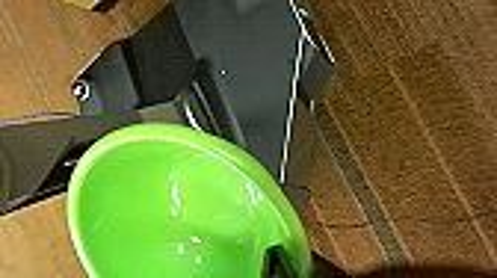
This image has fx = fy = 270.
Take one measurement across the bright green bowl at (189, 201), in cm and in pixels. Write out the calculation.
Real size ≈ 12.3 cm
Edges: (69, 201), (288, 201)
Size in pixels = 288 - 69 = 219 px
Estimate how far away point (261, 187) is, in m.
0.134
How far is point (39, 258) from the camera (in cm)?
156.0
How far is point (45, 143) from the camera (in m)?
0.293
